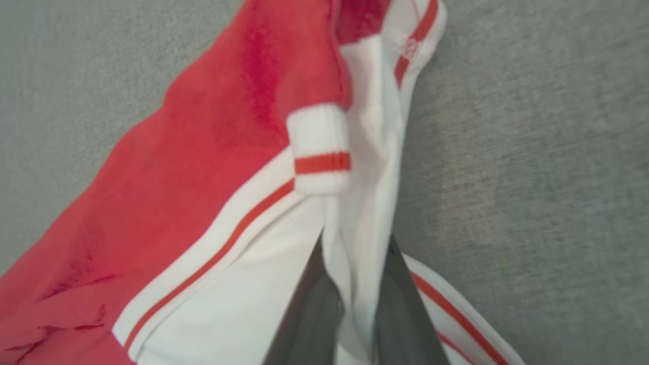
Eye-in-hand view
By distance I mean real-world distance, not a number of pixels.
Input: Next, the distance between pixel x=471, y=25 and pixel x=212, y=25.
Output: 4.0 inches
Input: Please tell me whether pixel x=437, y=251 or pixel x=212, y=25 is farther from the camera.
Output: pixel x=212, y=25
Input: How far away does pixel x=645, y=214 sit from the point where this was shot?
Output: 2.8 inches
